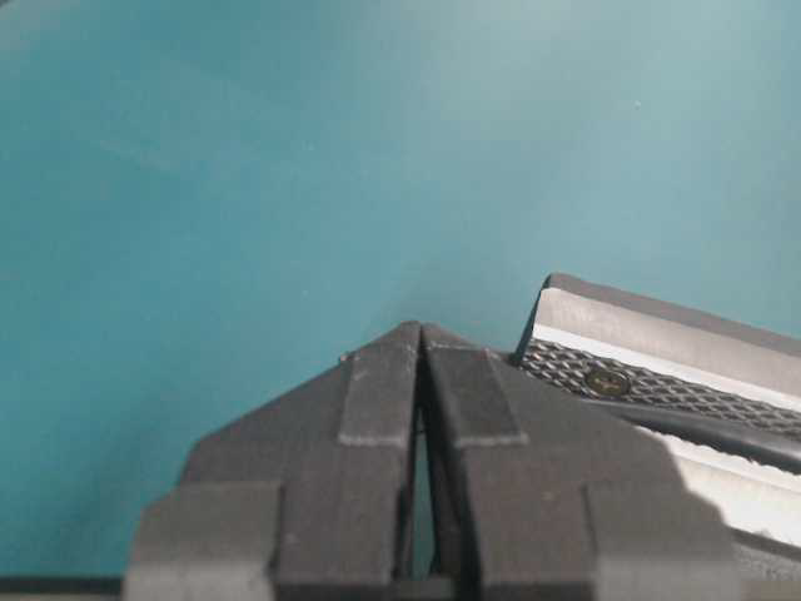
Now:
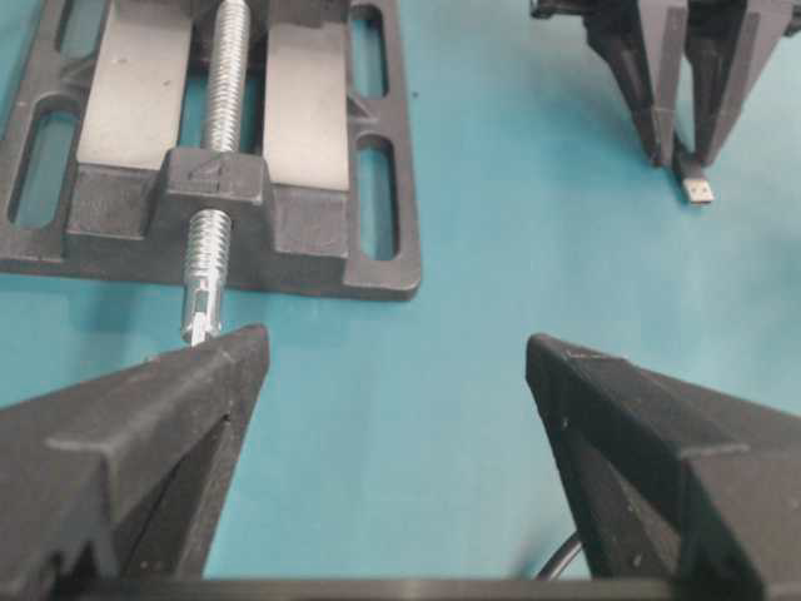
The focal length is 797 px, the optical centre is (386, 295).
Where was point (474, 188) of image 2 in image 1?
out of view
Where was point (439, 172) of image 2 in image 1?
out of view
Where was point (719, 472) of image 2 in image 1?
on the gripper
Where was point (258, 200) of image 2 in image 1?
out of view
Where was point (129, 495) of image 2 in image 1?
on the gripper
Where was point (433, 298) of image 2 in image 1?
out of view
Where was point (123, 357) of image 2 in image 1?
out of view
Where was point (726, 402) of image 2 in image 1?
on the gripper
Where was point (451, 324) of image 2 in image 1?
out of view
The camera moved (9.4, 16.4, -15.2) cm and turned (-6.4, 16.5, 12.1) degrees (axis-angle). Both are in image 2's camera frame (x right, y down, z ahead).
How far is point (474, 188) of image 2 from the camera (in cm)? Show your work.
Match in image 1: out of view, so can't triangulate
Depth by eye ≈ 36.8 cm
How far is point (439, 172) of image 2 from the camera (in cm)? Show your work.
Match in image 1: out of view, so can't triangulate
Depth by eye ≈ 36.9 cm
